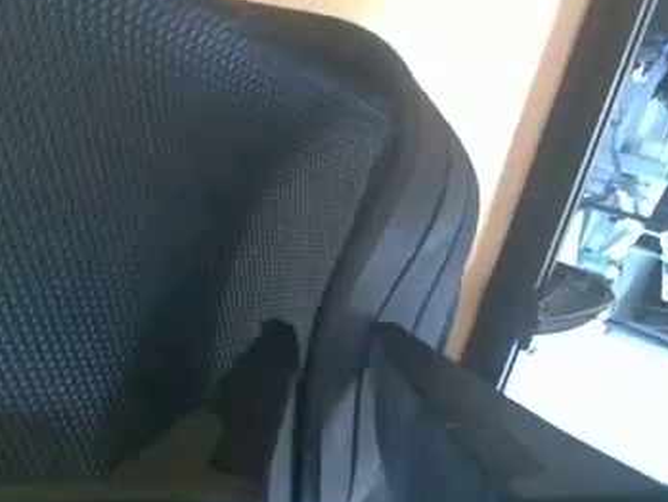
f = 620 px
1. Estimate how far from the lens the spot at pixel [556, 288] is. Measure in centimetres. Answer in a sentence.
In this image, the depth of the spot at pixel [556, 288] is roughly 31.2 centimetres.
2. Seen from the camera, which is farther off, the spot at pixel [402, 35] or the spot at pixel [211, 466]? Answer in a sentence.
Comparing the spot at pixel [211, 466] and the spot at pixel [402, 35], the more distant object is the spot at pixel [402, 35].
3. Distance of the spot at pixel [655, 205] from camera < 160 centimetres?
no
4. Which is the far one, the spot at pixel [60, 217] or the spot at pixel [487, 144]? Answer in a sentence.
Out of the spot at pixel [60, 217] and the spot at pixel [487, 144], the one further from the camera is the spot at pixel [487, 144].
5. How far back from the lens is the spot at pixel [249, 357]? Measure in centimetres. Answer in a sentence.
Along the camera's viewing axis, the spot at pixel [249, 357] is 8.4 centimetres out.
